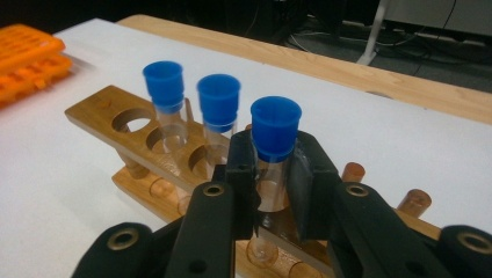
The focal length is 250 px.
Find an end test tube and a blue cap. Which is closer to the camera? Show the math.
End test tube: at (163, 72), depth ~ 10.5 cm
Blue cap: at (275, 111), depth ~ 6.9 cm
Depths: 6.9 < 10.5
Closer: blue cap
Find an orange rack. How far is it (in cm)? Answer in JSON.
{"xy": [35, 65], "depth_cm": 32.0}
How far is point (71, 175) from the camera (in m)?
0.227
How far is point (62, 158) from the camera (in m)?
0.244
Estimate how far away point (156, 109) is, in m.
0.115
